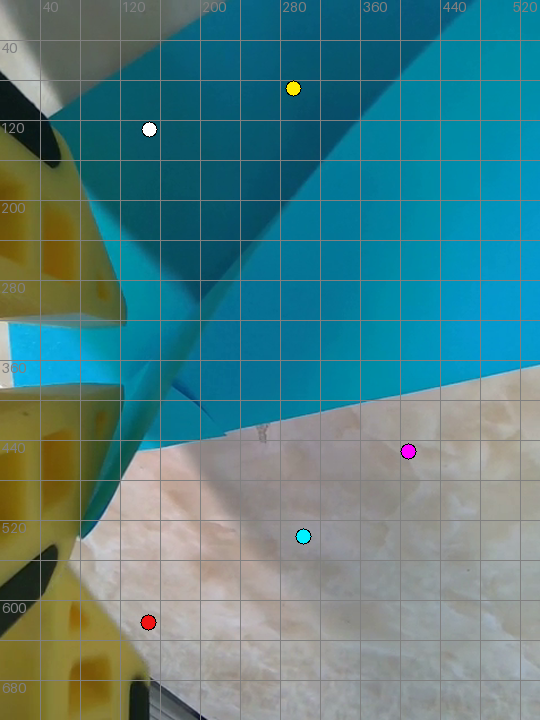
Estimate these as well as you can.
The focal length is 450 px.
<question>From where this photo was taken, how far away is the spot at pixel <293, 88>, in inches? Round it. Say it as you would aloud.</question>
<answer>three inches</answer>
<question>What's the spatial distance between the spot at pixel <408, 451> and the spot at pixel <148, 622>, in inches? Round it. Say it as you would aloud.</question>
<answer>ten inches</answer>
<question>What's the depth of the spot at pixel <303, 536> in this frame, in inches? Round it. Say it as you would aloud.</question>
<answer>seven inches</answer>
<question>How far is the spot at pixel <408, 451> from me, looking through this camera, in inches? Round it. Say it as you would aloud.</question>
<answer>five inches</answer>
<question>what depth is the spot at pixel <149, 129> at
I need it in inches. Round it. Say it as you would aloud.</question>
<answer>three inches</answer>
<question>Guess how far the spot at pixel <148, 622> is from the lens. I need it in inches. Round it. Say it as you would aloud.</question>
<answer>twelve inches</answer>
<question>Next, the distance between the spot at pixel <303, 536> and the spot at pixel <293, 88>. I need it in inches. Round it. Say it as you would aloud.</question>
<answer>six inches</answer>
